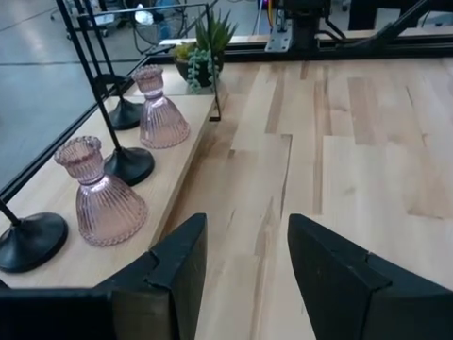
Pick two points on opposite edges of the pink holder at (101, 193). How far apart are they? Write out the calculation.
True span ≈ 10.2 cm
Opposite edges: (61, 147), (127, 238)
Span in the image = sqrt((127 - 61)^2 + (238 - 147)^2) = 112 px
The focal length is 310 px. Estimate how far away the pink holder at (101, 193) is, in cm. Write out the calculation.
Depth = focal length * true span / span in the image = 310 * 10.2 / 112 = 28.2 cm
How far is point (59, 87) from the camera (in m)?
2.892
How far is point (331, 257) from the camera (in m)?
0.073
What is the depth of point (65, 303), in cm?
3.5
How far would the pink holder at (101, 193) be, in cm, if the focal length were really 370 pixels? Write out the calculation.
Depth = focal length * true span / span in the image = 370 * 10.2 / 112 = 33.7 cm
